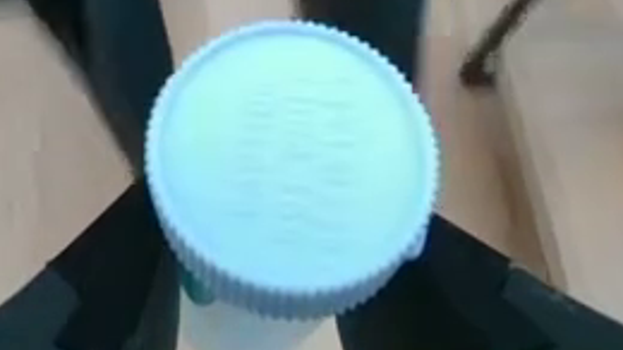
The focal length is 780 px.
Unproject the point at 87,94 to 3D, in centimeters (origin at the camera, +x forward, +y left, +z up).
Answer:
(39.2, 11.7, 4.1)

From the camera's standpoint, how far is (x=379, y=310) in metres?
0.090

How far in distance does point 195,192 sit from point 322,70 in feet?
0.057

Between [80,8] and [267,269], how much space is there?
8.2 cm

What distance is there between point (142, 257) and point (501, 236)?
1.152ft

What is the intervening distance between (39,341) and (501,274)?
4.4cm

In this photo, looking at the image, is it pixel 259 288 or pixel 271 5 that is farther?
pixel 271 5

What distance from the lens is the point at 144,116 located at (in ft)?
0.422

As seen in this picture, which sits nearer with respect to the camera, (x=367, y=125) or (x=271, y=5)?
(x=367, y=125)

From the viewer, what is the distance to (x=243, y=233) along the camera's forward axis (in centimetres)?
6.8

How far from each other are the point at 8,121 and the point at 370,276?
13.79 inches

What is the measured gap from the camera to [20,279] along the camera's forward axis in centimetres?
35.6

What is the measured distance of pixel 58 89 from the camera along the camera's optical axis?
0.390 meters

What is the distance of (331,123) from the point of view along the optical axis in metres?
0.073

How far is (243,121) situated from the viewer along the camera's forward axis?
7.2 centimetres

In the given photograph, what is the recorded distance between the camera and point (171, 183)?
0.069 metres

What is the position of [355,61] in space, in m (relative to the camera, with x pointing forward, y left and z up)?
(0.076, -0.004, 0.011)

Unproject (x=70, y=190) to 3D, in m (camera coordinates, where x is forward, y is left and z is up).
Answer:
(0.374, 0.119, -0.008)

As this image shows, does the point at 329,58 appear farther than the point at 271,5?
No

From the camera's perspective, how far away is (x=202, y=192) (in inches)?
2.73

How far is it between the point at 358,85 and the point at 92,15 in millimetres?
71
